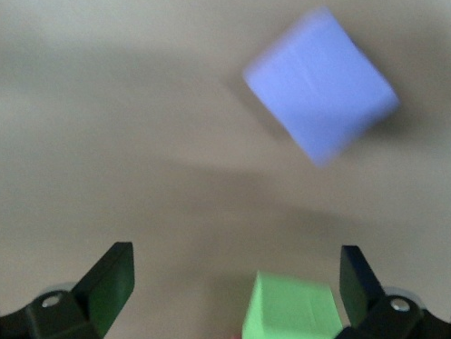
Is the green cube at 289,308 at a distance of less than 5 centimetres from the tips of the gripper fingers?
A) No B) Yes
A) No
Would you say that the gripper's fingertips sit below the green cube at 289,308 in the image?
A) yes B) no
B) no
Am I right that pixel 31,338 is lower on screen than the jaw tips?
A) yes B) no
A) yes
